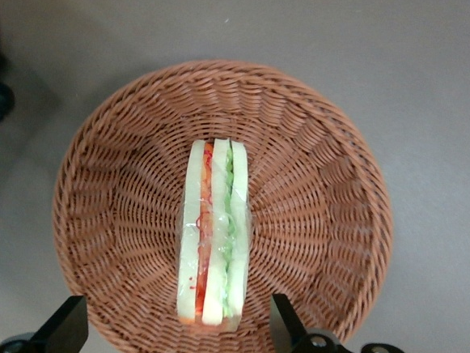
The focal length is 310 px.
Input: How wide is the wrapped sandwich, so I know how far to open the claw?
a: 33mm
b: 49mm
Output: b
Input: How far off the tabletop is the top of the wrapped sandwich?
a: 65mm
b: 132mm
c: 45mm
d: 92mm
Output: b
